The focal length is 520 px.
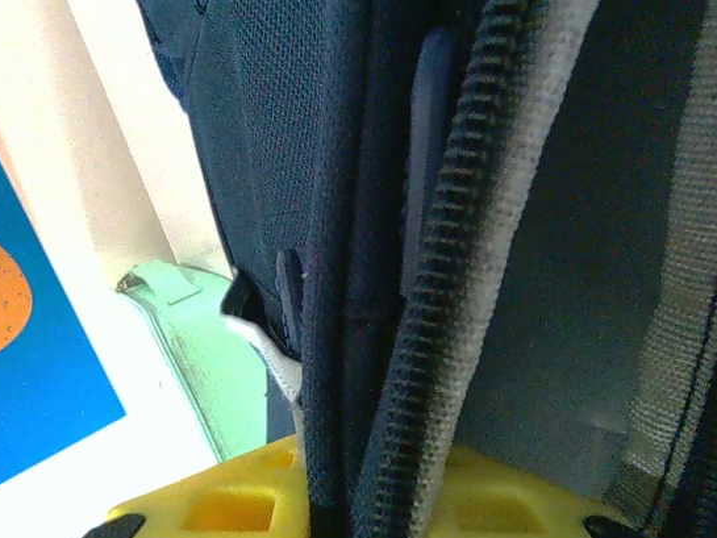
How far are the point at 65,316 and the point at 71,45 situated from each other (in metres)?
0.320

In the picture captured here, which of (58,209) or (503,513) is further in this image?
(58,209)

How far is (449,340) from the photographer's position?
64mm

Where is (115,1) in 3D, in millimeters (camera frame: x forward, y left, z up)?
(451, 214, 234)

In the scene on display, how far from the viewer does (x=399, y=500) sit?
0.065 metres

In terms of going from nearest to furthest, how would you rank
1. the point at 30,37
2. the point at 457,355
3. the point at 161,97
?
the point at 457,355, the point at 161,97, the point at 30,37

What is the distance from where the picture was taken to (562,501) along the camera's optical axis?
0.067 m

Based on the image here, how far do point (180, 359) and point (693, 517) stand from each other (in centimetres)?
42.8

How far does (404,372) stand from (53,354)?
670 millimetres

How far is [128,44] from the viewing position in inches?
18.38

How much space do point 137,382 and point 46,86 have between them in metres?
0.374

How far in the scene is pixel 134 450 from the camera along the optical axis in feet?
2.216

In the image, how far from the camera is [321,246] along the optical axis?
0.237 feet

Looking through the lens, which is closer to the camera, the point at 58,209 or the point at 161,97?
the point at 161,97

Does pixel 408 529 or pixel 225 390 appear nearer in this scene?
pixel 408 529

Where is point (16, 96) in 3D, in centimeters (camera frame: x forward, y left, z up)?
(57.6, 38.4, 19.4)

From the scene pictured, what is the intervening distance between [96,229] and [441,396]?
0.659 meters

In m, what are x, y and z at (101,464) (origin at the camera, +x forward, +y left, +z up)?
(0.653, 0.329, -0.251)

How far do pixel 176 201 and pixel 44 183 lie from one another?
0.600 feet

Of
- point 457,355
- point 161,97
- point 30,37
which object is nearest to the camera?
point 457,355

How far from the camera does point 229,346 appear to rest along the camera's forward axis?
479 millimetres

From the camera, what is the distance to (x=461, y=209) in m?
0.062

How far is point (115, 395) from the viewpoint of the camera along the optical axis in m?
0.657
